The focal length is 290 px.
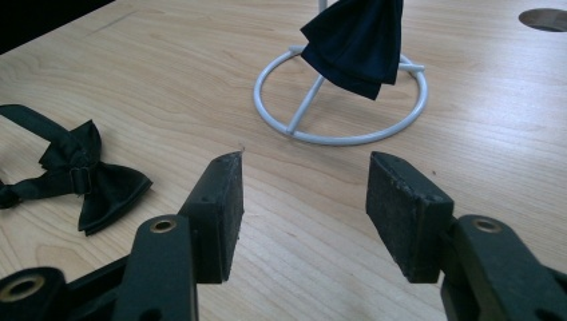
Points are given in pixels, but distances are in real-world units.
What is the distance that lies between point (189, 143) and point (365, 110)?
0.436 feet

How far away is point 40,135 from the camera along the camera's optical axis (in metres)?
0.199

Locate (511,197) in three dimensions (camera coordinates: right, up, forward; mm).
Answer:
(124, -20, 156)

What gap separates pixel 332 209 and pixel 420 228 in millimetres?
93

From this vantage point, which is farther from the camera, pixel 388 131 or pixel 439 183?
pixel 388 131

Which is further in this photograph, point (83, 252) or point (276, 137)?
point (276, 137)

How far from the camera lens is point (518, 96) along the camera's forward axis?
8.12 inches

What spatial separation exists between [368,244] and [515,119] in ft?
0.455

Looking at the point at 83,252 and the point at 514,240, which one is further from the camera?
the point at 83,252

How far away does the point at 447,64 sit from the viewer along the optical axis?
0.792 feet

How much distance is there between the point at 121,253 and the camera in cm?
16.2

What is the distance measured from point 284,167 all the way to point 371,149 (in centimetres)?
5.8

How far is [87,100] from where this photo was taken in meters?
0.270

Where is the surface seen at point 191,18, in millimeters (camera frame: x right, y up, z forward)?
(-116, 181, 369)

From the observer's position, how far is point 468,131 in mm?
190

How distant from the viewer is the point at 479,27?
0.274 m

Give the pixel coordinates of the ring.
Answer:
(340, 141)

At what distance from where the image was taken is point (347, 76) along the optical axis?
0.142 m
